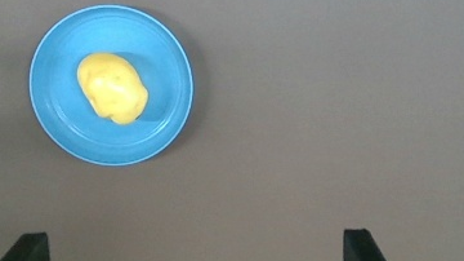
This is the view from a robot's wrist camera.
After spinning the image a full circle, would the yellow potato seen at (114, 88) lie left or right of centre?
Left
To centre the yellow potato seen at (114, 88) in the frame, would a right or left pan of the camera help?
Left
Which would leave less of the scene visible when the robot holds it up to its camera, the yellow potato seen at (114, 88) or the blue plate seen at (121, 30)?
The blue plate
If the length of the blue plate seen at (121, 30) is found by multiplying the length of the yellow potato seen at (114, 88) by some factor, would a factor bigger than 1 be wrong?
No
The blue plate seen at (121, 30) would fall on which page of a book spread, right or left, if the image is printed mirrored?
Right
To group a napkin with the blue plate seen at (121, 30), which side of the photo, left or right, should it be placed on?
Left
